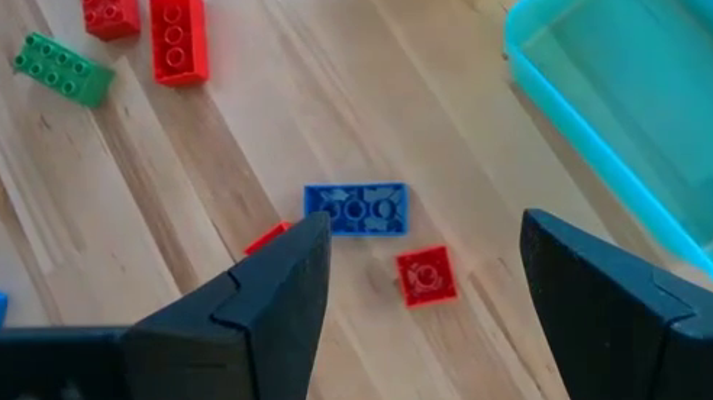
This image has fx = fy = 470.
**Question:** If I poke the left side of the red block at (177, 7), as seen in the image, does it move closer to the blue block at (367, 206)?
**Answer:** yes

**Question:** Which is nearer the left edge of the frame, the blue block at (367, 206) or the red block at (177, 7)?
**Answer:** the red block

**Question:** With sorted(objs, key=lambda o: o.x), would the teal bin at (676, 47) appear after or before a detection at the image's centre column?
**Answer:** after

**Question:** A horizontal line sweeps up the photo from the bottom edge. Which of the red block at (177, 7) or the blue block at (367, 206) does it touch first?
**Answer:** the blue block

